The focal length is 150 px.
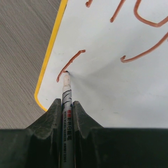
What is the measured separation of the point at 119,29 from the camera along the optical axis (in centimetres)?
13.1

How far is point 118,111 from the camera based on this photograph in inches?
7.45

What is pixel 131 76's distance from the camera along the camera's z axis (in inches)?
6.04

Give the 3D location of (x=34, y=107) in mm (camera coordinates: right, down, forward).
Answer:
(-94, 46, 280)

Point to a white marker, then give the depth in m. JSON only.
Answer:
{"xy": [66, 94], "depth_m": 0.145}

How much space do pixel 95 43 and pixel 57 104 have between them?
0.068m

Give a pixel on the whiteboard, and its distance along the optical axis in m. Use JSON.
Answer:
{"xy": [134, 91], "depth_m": 0.162}

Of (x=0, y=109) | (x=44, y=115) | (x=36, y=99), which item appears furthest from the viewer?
(x=0, y=109)

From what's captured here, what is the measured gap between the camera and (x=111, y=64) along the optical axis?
154 millimetres

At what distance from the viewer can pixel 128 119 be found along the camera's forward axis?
19.1 centimetres

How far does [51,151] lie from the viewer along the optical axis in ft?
0.207

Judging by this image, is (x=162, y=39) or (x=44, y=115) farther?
(x=162, y=39)

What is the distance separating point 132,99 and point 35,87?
18.3cm

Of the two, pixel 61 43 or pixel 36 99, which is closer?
pixel 61 43

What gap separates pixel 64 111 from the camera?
12.2 centimetres

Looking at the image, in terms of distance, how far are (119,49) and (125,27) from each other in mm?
20

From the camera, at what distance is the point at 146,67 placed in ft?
0.461

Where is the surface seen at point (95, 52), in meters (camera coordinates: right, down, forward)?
(0.011, -0.031, 0.154)
